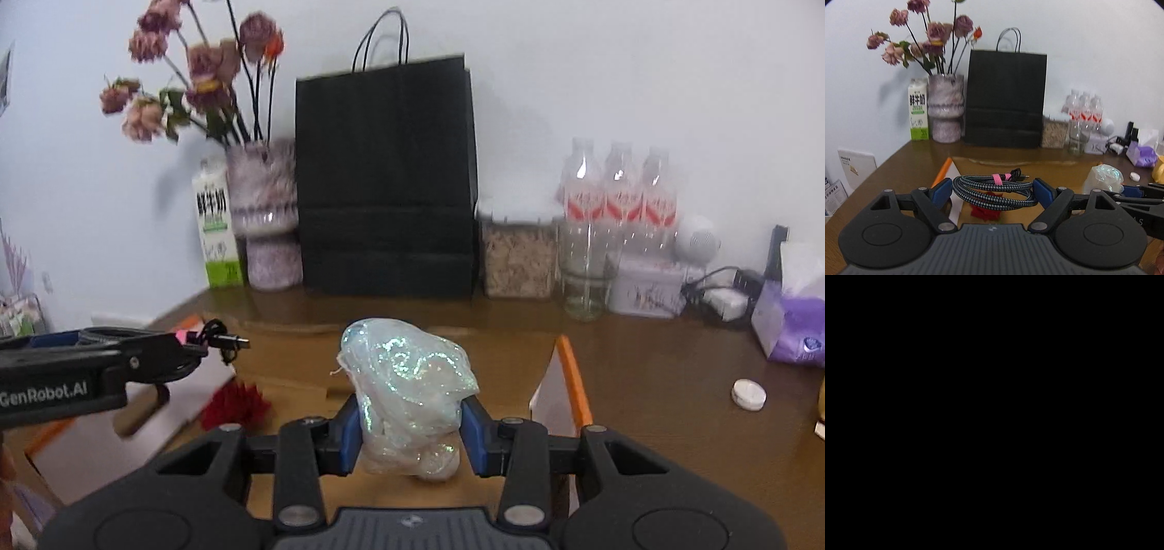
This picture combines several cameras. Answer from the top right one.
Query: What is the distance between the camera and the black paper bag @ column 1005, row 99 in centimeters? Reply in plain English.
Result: Looks like 49.6 centimeters.
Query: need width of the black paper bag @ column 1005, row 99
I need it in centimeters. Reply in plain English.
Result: I'd estimate 25.3 centimeters.
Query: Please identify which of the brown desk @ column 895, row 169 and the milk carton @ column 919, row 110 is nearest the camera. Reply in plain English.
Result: The brown desk sits closer.
